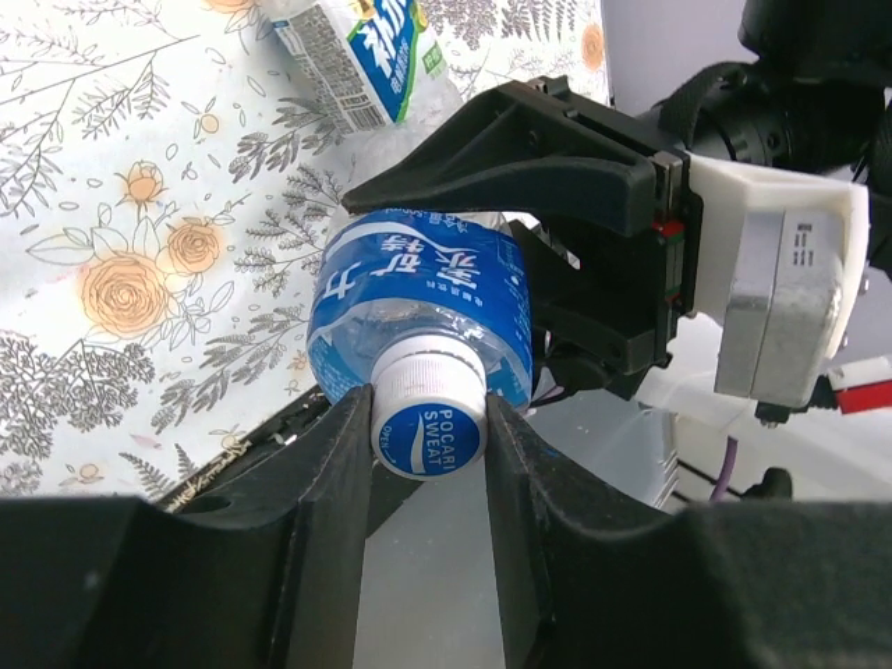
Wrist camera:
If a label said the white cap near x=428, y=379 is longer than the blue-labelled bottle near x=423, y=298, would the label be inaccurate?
yes
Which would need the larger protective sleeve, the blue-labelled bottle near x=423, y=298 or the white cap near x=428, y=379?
the blue-labelled bottle
